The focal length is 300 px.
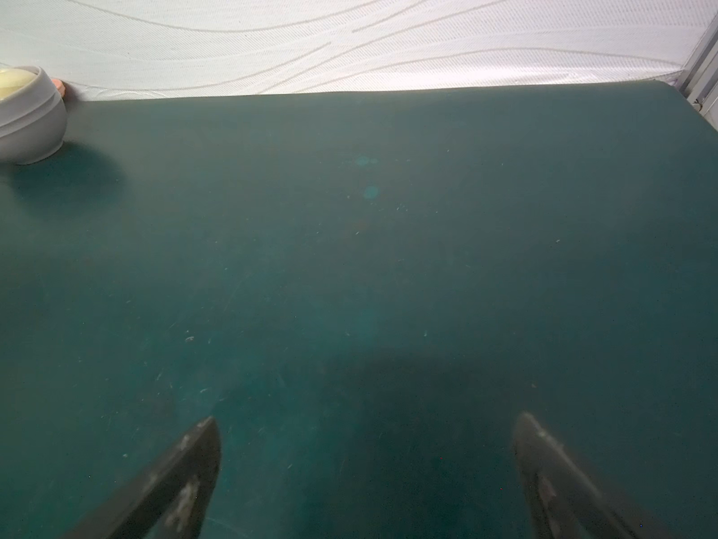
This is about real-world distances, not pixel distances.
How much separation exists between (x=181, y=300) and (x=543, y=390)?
0.796ft

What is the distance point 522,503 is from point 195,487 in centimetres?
14.1

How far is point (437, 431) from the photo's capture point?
161 mm

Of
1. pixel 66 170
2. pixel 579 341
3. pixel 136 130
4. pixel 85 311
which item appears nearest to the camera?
pixel 579 341

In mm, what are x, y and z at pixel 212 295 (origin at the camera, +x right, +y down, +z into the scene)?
(-109, 18, 222)

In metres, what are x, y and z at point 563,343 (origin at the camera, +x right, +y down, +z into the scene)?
(0.124, 0.042, 0.185)

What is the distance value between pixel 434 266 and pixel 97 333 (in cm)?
24.4

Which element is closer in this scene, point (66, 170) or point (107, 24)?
point (66, 170)

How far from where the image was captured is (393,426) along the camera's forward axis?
6.42 inches

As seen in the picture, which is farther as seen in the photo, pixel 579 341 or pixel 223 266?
pixel 223 266

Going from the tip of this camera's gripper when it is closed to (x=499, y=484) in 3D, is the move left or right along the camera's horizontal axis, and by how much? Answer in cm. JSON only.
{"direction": "right", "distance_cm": 6.7}

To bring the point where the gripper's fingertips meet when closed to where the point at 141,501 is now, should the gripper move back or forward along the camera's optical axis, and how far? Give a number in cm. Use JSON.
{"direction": "back", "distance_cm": 2.9}

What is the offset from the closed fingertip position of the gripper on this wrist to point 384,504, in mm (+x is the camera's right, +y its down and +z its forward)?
(13, 54, 48)

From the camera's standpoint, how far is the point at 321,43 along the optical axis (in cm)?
36.6

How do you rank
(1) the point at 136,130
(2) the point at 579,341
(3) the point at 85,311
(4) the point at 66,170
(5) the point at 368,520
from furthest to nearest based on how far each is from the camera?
(1) the point at 136,130 → (4) the point at 66,170 → (3) the point at 85,311 → (2) the point at 579,341 → (5) the point at 368,520

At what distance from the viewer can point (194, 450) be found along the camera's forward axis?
0.084m

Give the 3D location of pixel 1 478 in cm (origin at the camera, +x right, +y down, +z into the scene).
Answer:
(-19.2, 10.4, 16.0)

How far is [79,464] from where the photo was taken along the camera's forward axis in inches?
6.37

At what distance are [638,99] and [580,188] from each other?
0.626 ft

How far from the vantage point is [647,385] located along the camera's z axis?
16.8 centimetres

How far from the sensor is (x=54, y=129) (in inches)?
13.10

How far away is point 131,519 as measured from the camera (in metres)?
0.063

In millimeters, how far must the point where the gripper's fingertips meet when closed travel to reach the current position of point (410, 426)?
78

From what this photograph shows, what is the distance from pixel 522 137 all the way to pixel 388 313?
24.4cm

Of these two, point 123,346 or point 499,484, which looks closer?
point 499,484

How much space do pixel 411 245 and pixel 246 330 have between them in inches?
5.29

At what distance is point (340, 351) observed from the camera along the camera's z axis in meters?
0.190
